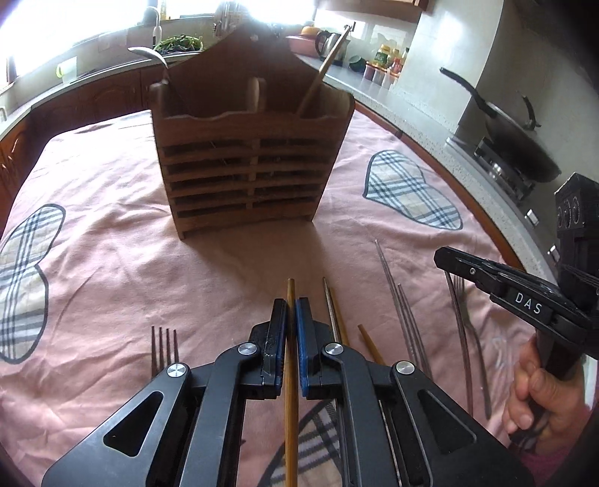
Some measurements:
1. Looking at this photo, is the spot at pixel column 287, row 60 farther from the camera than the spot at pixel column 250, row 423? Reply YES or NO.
YES.
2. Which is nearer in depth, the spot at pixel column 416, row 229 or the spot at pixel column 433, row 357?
The spot at pixel column 433, row 357.
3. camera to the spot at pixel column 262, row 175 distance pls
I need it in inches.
7.1 in.
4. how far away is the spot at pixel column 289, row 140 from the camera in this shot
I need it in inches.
6.3 in.
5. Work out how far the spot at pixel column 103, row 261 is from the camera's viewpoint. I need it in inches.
6.3 in.
